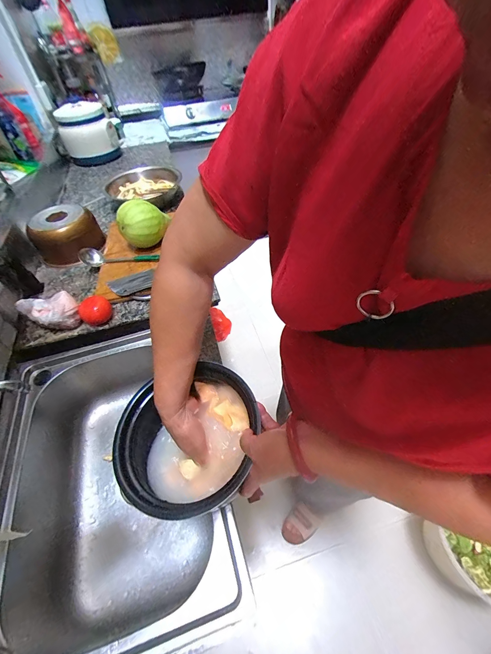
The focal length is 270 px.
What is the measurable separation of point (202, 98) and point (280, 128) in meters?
1.94

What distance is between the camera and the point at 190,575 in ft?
1.66

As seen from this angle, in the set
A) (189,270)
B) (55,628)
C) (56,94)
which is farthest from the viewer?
(56,94)

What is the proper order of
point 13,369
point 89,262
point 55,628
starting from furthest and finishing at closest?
point 89,262
point 13,369
point 55,628

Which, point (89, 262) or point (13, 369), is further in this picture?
point (89, 262)

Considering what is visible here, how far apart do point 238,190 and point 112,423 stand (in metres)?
0.67

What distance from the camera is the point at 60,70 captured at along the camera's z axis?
1560 mm

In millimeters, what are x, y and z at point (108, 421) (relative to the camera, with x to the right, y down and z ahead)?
(-347, 239, 695)

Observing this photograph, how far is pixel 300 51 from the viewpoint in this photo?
0.561 ft

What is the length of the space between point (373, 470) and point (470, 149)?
10.53 inches

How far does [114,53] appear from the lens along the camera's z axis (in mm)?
1596

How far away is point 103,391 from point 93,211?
718 millimetres

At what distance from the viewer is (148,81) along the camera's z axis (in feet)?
5.67

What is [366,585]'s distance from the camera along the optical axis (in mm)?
948

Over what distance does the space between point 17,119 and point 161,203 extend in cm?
77.1

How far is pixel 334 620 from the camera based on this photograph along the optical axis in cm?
89.8

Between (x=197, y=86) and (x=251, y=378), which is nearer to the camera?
(x=251, y=378)

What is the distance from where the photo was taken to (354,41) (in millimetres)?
153

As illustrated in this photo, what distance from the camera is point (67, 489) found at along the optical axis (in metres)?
0.59

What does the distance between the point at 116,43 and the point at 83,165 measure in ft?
2.80

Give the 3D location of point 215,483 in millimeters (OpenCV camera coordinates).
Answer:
(-42, 219, 386)

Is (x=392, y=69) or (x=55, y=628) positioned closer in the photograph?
(x=392, y=69)

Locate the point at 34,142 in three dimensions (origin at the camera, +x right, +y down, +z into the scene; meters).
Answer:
(-0.933, -0.818, 1.216)
